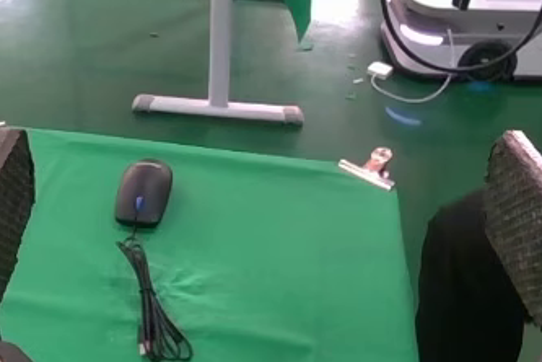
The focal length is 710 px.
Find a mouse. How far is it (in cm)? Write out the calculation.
Position in the image: (145, 185)
Edge pixels: (136, 228), (151, 159)
Size in the image = √((151 - 136)² + (228 - 159)²) = 71 px
True size ≈ 8.3 cm
Distance from the camera = focal length · true size / size in the image = 710 · 8.3 / 71 = 83.0 cm
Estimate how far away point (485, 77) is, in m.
2.45
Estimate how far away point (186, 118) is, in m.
2.22
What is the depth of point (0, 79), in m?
2.50
